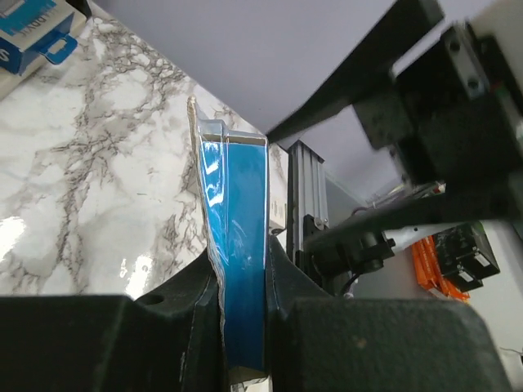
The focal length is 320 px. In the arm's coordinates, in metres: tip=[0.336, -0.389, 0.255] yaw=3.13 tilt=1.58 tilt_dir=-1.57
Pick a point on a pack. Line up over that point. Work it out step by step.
Pack: pixel (243, 228)
Going straight down, the gripper lands at: (85, 348)
Offset right in the image ~ -0.031 m (as if seen from straight overhead; perspective puts the point's pixel right of the landing spot)
Offset up in the image ~ -0.026 m (as if seen from straight overhead; perspective puts the point's pixel above the landing spot)
Image right, in the arm's axes = (cos(yaw), sin(yaw)) = (cos(3.13), sin(3.13)) = (-1.000, 0.012)
Image up, in the arm's axes = (-sin(yaw), cos(yaw)) = (-0.012, -1.000)
Move = offset right * image right + offset up * image up = -0.031 * (-1.000, 0.012) + (-0.026) * (-0.012, -1.000) = (0.031, 0.026) m
New position = tip + move = (0.336, -0.389) + (0.031, 0.026) = (0.367, -0.363) m
Distance to move = sqrt(0.031**2 + 0.026**2) = 0.040 m
Lined up before the move (within 0.02 m)? 0.040 >= 0.02, so no
